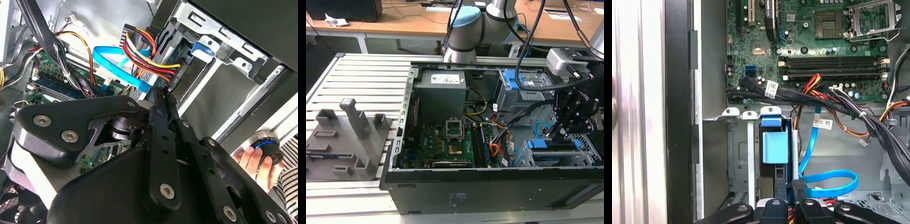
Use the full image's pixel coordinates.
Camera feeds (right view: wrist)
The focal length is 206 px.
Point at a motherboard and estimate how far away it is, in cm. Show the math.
Pixel: (818, 36)
Edge pixels: (727, 43), (886, 43)
Apparent span = 886 - 727 = 159 px
True span ≈ 24.0 cm
Depth = focal length × true span / apparent span = 206 × 24.0 / 159 = 31.1 cm
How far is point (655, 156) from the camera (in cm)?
33.9
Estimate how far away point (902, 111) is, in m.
0.266
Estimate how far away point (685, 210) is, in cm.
15.7
